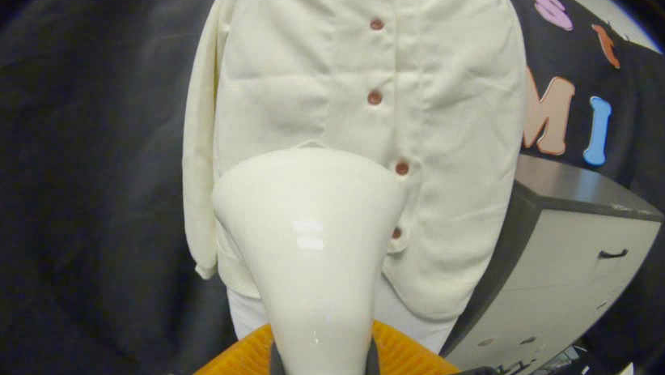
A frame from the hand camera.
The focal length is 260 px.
1. Depth estimate for the point at x=421, y=185, please. Use a full sentence.
Measured from the camera, the point at x=421, y=185 is 9.5 inches away.
2. At which pixel can you see the cream button-up shirt, and how far away, in inches?
x=363, y=121, 9.0 inches
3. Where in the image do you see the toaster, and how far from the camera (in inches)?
There isn't a toaster in this view.
